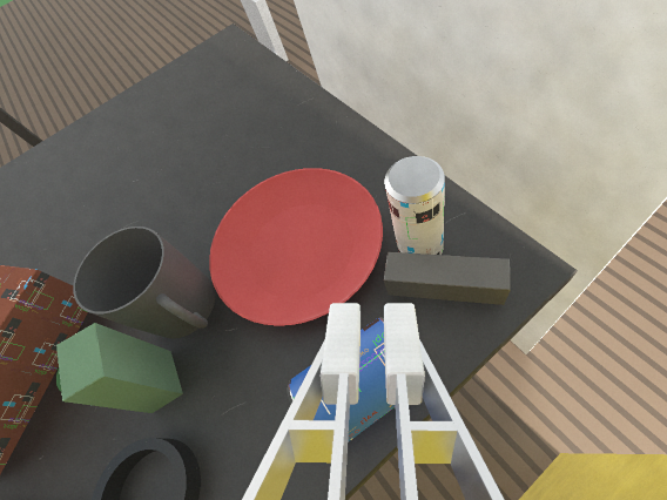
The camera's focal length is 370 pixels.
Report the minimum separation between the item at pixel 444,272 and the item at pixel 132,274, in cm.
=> 19.6 cm
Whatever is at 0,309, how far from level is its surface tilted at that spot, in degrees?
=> 0°
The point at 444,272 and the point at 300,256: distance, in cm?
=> 18.5 cm
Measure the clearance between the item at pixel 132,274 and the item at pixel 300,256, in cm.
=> 0.9 cm
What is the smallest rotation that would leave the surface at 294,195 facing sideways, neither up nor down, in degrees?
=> 60°
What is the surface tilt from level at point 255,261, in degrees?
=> 2°
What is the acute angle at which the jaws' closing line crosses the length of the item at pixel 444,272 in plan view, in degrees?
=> 9°
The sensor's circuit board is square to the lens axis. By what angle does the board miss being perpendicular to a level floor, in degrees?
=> 58°
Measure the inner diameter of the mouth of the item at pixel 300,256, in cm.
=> 21.2 cm
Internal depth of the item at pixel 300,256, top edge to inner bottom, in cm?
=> 2.7 cm
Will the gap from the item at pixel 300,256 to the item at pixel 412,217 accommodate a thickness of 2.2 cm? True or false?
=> false
